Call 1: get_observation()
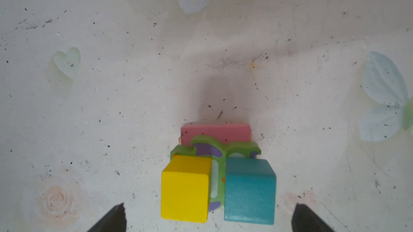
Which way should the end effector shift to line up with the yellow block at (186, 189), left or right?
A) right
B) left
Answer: B)
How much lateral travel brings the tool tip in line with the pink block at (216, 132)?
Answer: Right 0.3 in.
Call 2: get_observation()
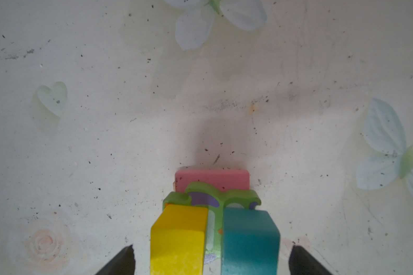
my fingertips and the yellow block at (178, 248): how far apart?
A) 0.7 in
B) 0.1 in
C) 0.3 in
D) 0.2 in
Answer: A)
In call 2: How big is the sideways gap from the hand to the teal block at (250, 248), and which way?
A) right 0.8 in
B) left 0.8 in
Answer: A)
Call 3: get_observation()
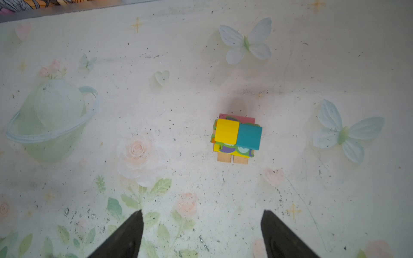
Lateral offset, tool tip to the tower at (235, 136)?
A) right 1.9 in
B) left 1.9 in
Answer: A)
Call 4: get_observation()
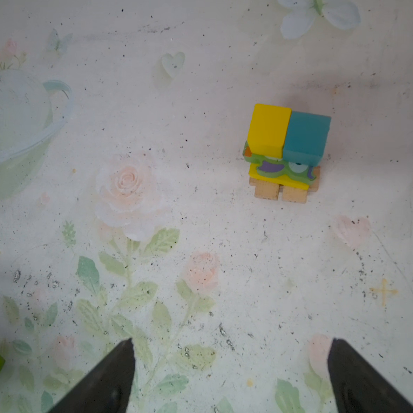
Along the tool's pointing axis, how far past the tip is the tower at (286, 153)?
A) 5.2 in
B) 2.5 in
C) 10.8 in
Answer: A)
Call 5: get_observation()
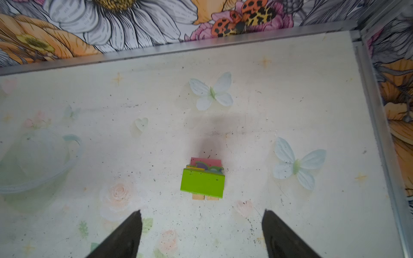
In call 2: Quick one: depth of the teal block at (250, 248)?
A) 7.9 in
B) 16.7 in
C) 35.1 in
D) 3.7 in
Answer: D)
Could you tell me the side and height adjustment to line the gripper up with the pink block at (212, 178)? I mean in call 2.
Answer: Right 0.1 in, up 0.3 in.
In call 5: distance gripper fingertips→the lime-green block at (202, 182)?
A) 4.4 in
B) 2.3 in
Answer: A)
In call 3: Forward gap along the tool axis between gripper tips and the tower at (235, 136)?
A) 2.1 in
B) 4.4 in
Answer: B)
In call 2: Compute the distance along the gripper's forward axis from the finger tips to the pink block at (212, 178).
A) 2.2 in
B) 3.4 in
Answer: A)
